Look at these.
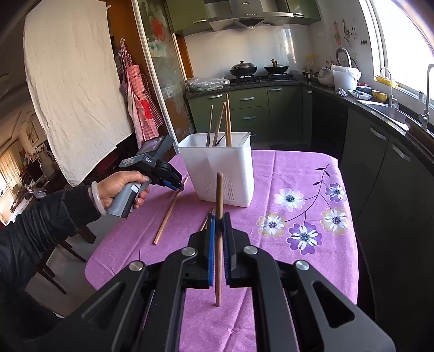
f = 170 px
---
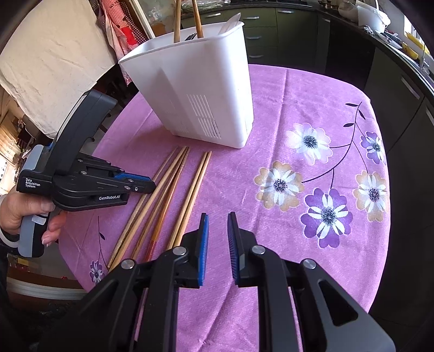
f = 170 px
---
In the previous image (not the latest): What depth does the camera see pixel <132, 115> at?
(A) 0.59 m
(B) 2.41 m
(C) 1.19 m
C

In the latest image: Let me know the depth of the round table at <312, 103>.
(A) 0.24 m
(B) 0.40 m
A

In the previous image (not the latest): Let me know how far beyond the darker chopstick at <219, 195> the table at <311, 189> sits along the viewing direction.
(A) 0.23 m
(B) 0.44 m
A

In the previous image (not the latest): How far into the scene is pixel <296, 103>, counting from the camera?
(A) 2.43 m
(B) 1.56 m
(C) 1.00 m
B

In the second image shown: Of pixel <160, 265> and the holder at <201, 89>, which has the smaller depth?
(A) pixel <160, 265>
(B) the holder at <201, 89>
A

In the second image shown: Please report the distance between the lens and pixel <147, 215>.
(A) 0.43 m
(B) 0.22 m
B

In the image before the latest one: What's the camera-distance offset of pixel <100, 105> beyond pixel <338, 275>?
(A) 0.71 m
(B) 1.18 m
A

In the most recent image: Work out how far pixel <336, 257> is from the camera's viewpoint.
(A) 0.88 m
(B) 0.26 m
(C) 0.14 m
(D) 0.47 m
C

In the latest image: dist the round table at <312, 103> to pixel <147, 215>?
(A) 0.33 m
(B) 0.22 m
A

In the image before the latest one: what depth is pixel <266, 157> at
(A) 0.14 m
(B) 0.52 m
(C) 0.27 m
B

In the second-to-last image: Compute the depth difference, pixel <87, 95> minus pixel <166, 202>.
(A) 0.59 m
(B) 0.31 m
B

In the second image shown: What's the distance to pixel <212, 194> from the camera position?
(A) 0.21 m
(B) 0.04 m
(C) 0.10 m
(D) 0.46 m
A

